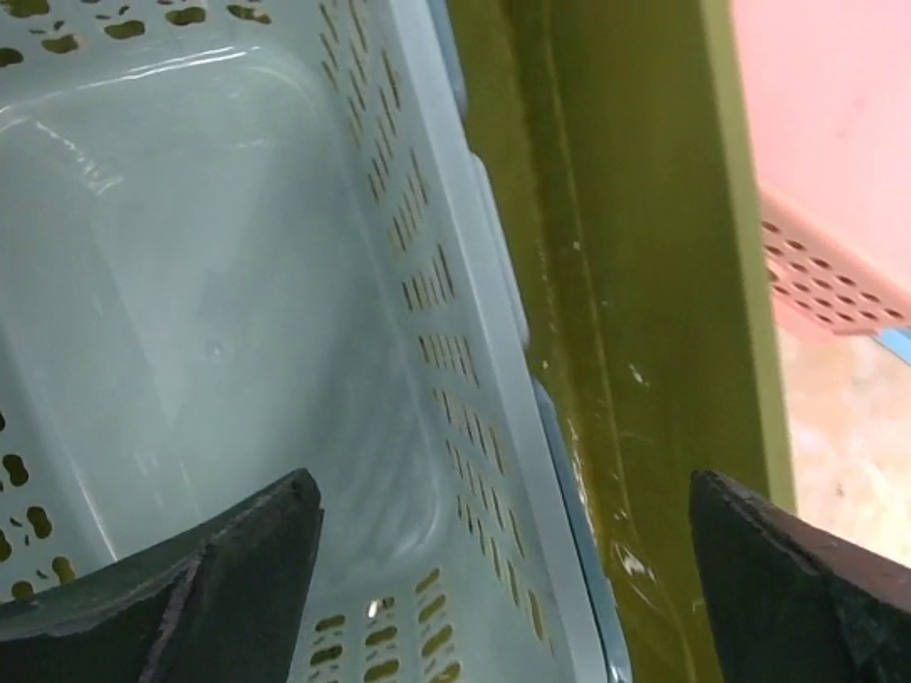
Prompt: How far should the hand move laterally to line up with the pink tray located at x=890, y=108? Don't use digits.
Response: right by fifteen centimetres

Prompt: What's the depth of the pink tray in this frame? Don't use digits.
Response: twenty-six centimetres

